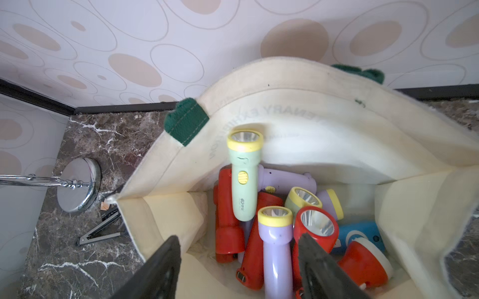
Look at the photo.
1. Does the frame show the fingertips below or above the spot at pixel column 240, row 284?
above
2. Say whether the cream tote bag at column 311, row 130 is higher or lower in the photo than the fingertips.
higher
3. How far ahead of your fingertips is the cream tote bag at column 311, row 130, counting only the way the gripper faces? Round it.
12 cm
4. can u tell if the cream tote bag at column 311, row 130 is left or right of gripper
right
